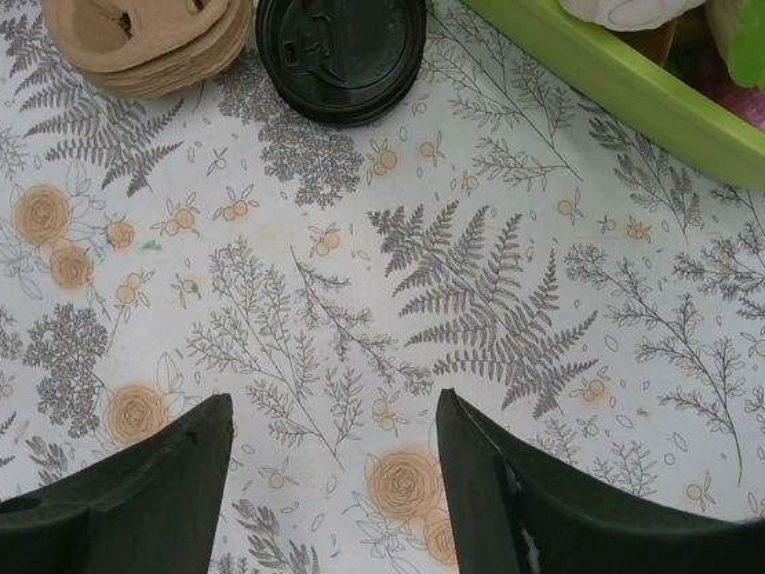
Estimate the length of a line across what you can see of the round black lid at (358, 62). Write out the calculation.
True span ≈ 8.5 cm
Edges: (263, 62), (419, 62)
Span in pixels = 419 − 263 = 156 px
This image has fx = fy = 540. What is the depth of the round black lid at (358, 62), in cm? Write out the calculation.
Depth = focal length × true span ÷ span in pixels = 540 × 8.5 ÷ 156 = 29.4 cm
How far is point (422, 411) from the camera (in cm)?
32.1
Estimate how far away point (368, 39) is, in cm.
29.8
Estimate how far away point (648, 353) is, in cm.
30.8
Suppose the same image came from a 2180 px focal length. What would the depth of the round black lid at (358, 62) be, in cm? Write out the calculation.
Depth = focal length × true span ÷ span in pixels = 2180 × 8.5 ÷ 156 = 118.8 cm
